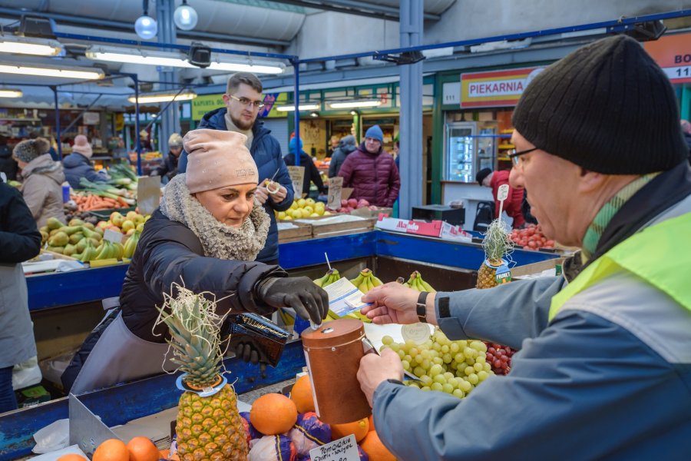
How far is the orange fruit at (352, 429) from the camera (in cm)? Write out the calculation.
Edge pixels: (332, 437), (369, 428)
Actual size ≈ 10.5 cm
Apparent size = sqrt((369 - 332)^2 + (437 - 428)^2) = 38 px
Focal length ≈ 590 px
Depth = focal length * actual size / apparent size = 590 * 10.5 / 38 = 163.0 cm
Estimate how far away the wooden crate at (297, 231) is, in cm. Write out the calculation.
Edge pixels: (278, 233), (311, 228)
Actual size ≈ 30.2 cm
Apparent size = sqrt((311 - 278)^2 + (233 - 228)^2) = 33 px
Depth = focal length * actual size / apparent size = 590 * 30.2 / 33 = 539.9 cm
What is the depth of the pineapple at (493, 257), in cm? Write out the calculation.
Edge pixels: (500, 219), (491, 287)
Actual size ≈ 32.2 cm
Apparent size = sqrt((500 - 491)^2 + (287 - 219)^2) = 69 px
Depth = focal length * actual size / apparent size = 590 * 32.2 / 69 = 275.3 cm
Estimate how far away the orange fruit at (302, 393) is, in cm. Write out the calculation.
Edge pixels: (299, 377), (304, 413)
Actual size ≈ 11.0 cm
Apparent size = sqrt((304 - 299)^2 + (413 - 377)^2) = 36 px
Depth = focal length * actual size / apparent size = 590 * 11.0 / 36 = 180.3 cm
